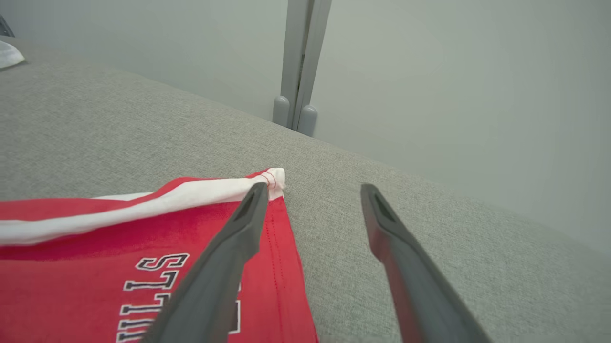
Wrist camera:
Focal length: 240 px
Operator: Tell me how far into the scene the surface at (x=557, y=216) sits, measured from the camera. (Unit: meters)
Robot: Somewhere near 0.544 m.
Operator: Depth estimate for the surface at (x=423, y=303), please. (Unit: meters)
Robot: The depth is 0.063 m.
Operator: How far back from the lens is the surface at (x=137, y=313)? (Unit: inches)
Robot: The surface at (x=137, y=313) sits about 4.8 in away.
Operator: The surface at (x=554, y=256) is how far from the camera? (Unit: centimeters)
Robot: 23.5 cm.
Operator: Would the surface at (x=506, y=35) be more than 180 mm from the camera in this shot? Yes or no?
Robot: yes
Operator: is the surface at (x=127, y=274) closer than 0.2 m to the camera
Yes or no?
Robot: yes
